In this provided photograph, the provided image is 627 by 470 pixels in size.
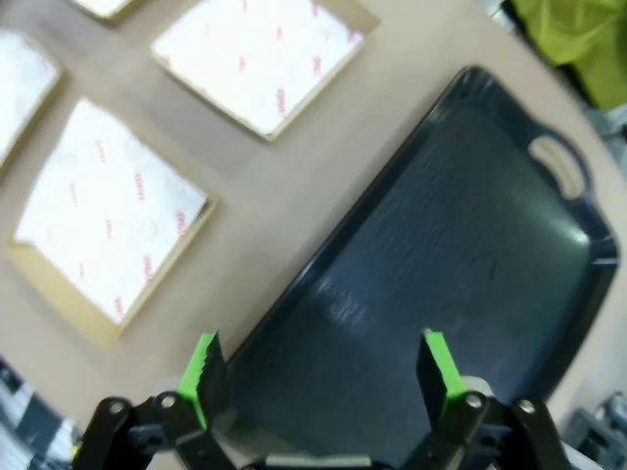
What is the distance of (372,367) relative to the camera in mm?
278

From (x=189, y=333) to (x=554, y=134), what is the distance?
0.374 metres

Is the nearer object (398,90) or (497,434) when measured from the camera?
(497,434)

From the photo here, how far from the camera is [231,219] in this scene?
26.6cm

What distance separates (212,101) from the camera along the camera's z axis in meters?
0.258

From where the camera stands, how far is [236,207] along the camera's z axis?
0.266 meters

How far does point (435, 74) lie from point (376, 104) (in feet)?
0.234

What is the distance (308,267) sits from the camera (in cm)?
26.3

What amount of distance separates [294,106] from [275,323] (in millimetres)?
170

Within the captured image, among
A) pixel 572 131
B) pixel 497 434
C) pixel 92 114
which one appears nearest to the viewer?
pixel 497 434

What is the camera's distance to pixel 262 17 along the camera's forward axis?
0.261 metres

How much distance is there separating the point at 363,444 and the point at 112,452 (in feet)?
0.866

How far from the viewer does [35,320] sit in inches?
9.45

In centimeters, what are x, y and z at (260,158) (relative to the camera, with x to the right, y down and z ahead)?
(-4.2, -6.6, 26.8)

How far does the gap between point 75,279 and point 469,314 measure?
0.339 meters

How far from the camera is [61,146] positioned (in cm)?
21.2

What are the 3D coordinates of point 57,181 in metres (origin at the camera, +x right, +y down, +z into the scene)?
(-0.200, -0.048, 0.223)

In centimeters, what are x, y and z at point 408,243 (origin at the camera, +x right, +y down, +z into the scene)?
(7.5, 0.0, 27.9)

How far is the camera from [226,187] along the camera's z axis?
265 millimetres

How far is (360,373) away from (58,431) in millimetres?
296

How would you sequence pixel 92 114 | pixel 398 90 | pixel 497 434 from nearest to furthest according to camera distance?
pixel 497 434
pixel 92 114
pixel 398 90

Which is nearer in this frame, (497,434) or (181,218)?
(497,434)

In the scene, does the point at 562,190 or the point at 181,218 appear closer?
the point at 181,218
